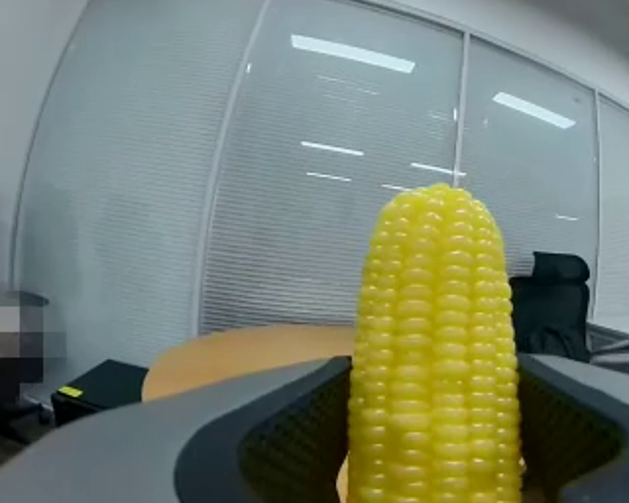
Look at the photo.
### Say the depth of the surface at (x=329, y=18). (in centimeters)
~128.3 cm

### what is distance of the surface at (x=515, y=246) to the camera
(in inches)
~50.7 in

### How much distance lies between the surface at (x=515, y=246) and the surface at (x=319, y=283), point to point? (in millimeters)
~1012 mm

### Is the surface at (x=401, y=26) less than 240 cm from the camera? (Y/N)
Y

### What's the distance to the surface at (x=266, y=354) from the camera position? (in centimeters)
~92.6 cm

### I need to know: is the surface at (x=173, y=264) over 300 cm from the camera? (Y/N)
N

